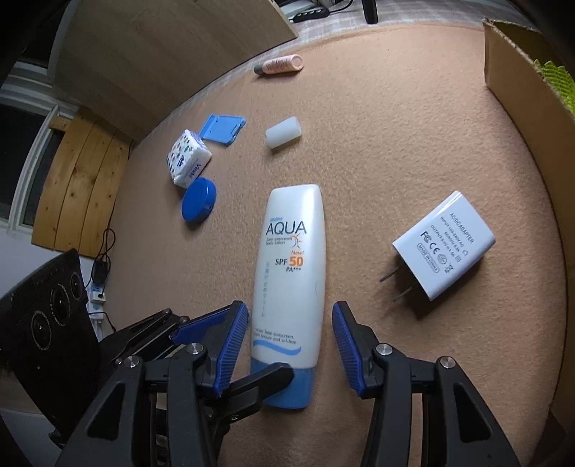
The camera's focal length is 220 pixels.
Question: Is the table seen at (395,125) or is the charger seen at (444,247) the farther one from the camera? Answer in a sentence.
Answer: Between the table seen at (395,125) and the charger seen at (444,247), the one lying at greater depth is the table.

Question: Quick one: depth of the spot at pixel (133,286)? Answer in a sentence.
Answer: In this image, the depth of the spot at pixel (133,286) is roughly 318 millimetres.

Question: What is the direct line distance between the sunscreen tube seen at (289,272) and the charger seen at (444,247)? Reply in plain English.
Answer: Straight-line distance, the sunscreen tube seen at (289,272) to the charger seen at (444,247): 83 millimetres.

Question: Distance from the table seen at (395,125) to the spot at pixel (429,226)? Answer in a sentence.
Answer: A straight line from the spot at pixel (429,226) to the table seen at (395,125) would be 85 millimetres long.

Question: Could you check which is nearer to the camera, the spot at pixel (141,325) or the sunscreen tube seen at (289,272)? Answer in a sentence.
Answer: Comparing how far the spot at pixel (141,325) and the sunscreen tube seen at (289,272) are from the camera, the nearer is the sunscreen tube seen at (289,272).

